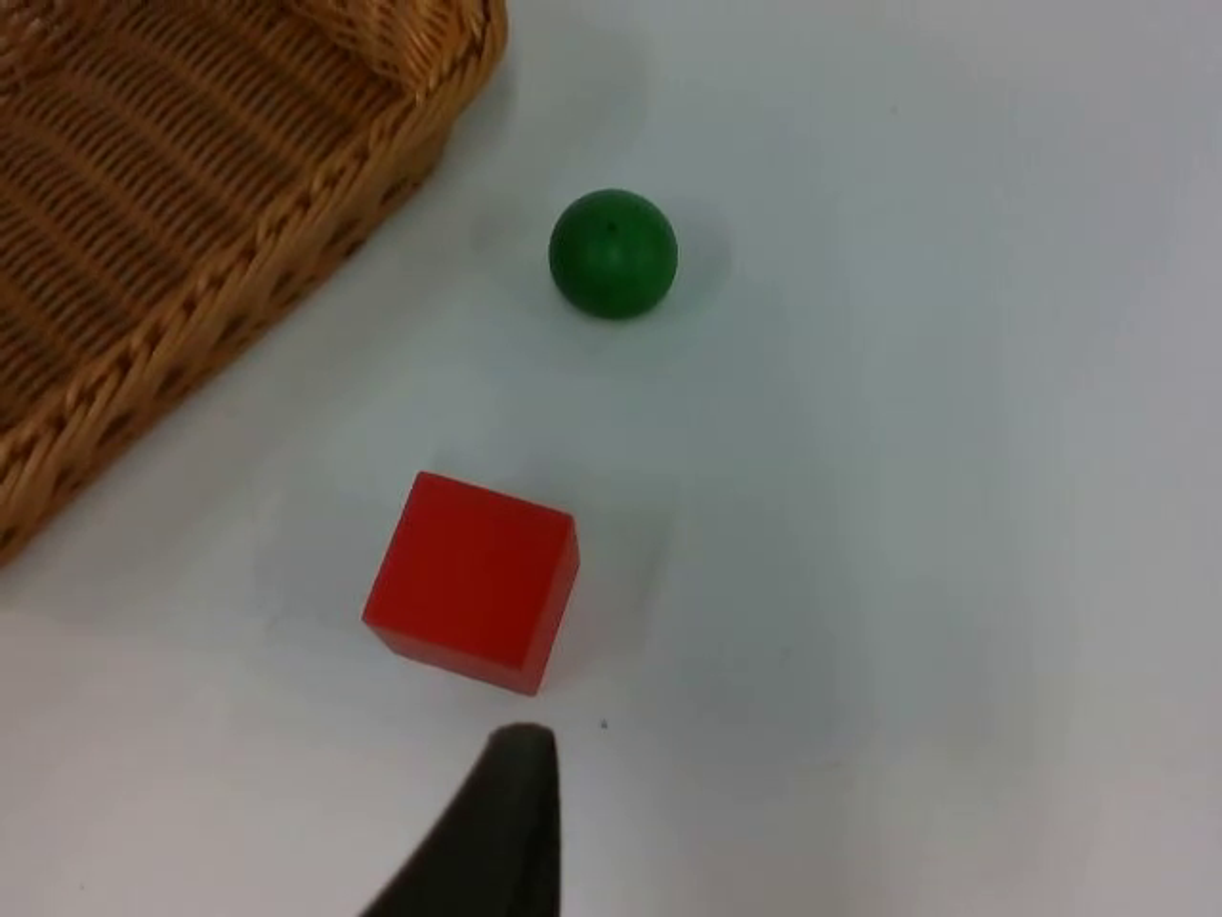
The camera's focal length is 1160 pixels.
| measured distance the red cube seen at (472,581) to the green ball seen at (613,253) | 125mm |
| gripper opening for the green ball | 45mm |
| farther from lens, the red cube or the green ball | the green ball |
